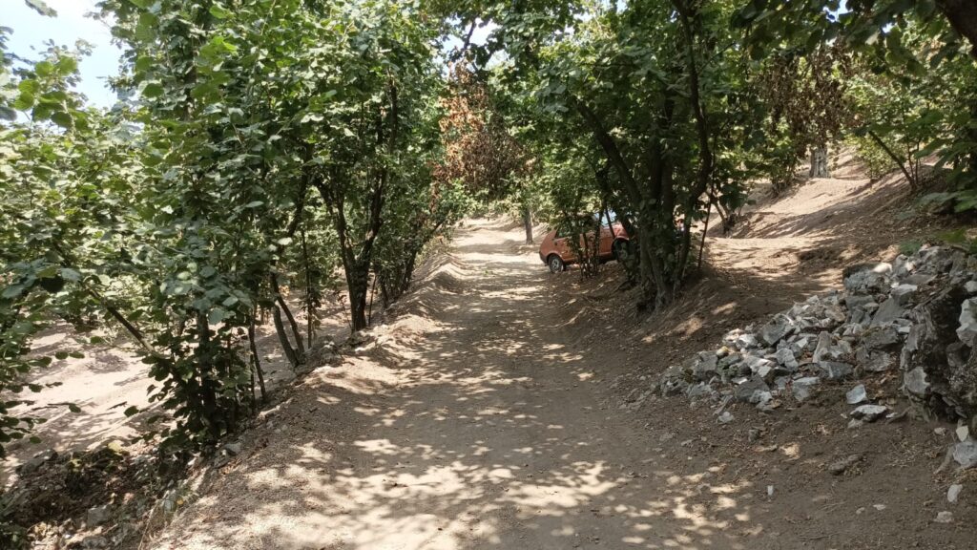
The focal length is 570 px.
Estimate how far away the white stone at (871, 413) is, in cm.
401.6
